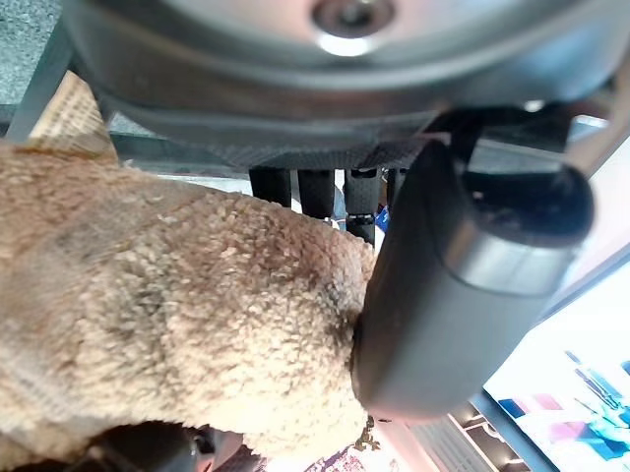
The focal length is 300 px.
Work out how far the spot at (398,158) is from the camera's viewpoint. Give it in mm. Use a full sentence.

The camera is separated from the spot at (398,158) by 65 mm.

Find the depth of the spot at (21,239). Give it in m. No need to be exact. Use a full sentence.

The spot at (21,239) lies at roughly 0.09 m from the camera.

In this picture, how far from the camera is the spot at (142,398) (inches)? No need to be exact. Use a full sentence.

Seen from the camera, the spot at (142,398) lies at a depth of 3 in.

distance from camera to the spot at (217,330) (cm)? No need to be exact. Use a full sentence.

The spot at (217,330) has a depth from the camera of 8 cm.

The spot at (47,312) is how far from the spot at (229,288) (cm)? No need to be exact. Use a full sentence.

The vector from the spot at (229,288) to the spot at (47,312) has a length of 5 cm.

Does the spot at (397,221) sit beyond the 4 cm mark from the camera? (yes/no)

yes

